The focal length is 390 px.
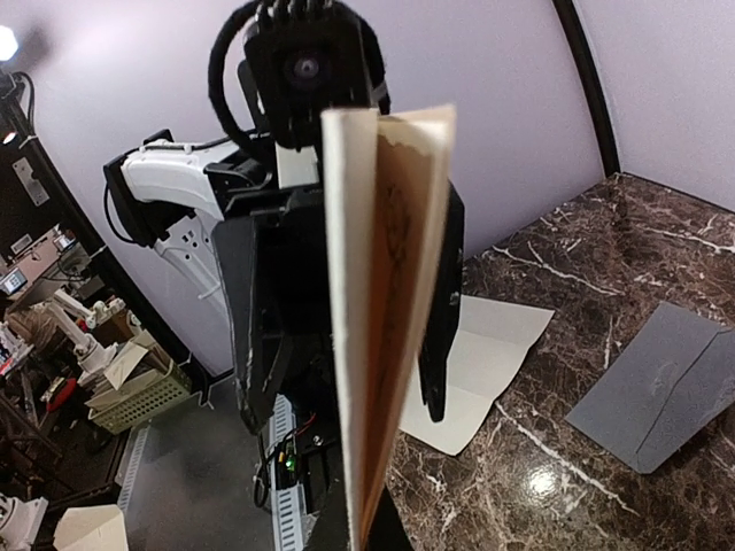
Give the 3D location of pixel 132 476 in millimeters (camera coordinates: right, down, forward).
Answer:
(-440, 394, 618)

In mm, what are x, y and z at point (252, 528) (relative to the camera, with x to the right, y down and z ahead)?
(-136, 328, 428)

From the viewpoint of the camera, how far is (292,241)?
0.163 metres

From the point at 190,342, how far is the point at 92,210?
1.071 ft

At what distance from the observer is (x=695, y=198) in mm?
523

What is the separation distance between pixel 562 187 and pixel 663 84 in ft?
1.049

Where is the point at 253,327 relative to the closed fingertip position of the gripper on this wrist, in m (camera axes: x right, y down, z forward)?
(-0.034, -0.035, 0.031)

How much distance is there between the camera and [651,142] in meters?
0.591

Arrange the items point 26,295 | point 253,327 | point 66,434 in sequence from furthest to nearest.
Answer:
point 66,434
point 26,295
point 253,327

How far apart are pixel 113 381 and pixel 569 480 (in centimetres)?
83.3

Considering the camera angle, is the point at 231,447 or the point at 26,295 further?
the point at 26,295

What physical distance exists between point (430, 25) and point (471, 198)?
0.332 metres

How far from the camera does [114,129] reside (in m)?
0.554

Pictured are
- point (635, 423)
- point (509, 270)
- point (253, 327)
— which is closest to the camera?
point (253, 327)

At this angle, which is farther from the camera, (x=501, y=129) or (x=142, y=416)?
(x=142, y=416)

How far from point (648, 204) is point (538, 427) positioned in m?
0.480

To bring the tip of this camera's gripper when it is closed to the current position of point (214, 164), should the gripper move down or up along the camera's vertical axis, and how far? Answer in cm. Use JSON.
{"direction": "up", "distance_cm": 14.0}

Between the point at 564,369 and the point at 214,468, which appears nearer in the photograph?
the point at 564,369

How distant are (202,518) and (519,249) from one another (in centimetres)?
68.2

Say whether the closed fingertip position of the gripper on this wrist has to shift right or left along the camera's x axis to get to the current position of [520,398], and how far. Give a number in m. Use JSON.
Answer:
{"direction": "right", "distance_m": 0.194}

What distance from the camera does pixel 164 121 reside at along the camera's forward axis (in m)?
0.570

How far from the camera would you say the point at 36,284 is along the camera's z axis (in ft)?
2.396

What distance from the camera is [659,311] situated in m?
0.402

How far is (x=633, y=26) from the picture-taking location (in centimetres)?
47.2

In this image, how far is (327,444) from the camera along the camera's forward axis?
49.7 cm

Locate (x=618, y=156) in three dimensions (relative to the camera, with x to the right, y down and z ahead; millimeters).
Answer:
(581, -266, 715)

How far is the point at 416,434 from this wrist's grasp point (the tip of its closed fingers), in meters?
0.396
